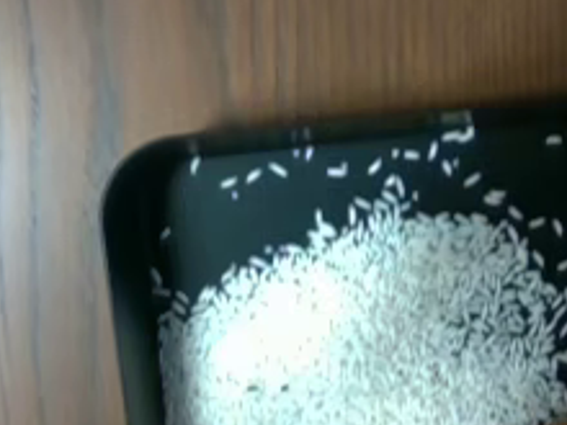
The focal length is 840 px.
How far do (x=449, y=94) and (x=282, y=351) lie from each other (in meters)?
0.112

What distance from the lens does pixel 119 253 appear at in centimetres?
29.1

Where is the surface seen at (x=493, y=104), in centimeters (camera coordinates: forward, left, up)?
(30.4, -7.7, 4.0)

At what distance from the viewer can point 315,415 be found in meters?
0.309

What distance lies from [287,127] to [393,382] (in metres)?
0.102

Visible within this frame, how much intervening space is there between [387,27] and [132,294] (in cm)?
13.1

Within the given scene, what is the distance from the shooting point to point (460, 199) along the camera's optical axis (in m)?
0.305

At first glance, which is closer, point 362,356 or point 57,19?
point 57,19

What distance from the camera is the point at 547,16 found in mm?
303

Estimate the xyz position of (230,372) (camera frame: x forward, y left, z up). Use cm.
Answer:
(30.5, 1.9, -5.8)

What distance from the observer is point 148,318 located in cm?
29.9

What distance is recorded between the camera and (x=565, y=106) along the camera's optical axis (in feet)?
0.994

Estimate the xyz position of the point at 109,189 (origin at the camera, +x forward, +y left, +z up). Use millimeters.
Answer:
(287, 59, 8)

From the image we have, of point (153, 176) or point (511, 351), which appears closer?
point (153, 176)

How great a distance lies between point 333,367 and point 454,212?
7.2 cm

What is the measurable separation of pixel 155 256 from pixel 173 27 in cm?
8.1

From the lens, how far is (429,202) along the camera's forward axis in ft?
0.998

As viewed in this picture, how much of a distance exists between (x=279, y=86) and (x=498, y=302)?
0.114m

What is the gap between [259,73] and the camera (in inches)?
11.64

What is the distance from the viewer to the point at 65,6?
287 millimetres
